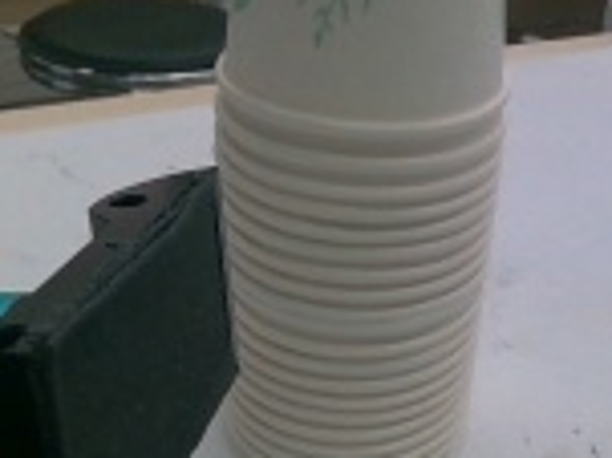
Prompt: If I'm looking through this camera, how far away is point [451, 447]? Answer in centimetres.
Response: 25.4 cm

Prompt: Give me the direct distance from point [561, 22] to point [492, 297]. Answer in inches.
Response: 104.3 in

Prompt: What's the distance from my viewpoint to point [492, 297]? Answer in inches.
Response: 13.0 in

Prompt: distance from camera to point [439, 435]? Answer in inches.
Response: 9.7 in

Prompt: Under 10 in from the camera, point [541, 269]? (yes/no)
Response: No

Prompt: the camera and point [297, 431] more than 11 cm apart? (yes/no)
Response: Yes

